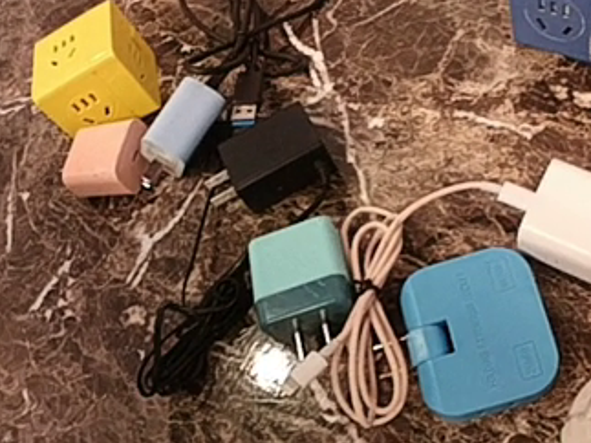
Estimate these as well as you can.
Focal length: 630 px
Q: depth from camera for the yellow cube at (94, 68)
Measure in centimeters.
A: 32.1 cm
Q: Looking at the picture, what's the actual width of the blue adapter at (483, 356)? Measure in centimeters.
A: 5.7 cm
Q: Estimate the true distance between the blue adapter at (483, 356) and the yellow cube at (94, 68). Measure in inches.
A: 10.2 in
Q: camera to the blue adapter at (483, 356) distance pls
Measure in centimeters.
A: 24.0 cm
